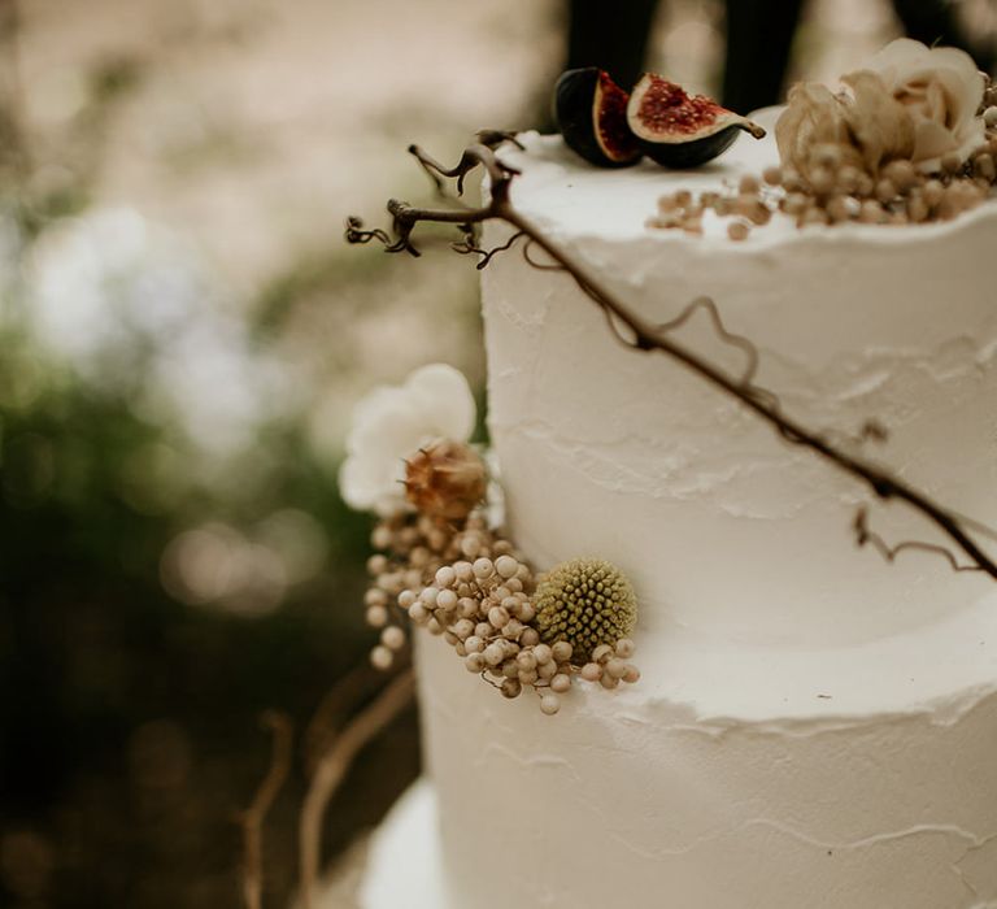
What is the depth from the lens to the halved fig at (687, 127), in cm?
62.7
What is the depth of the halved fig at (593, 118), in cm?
63.4
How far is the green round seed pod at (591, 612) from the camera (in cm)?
62.0
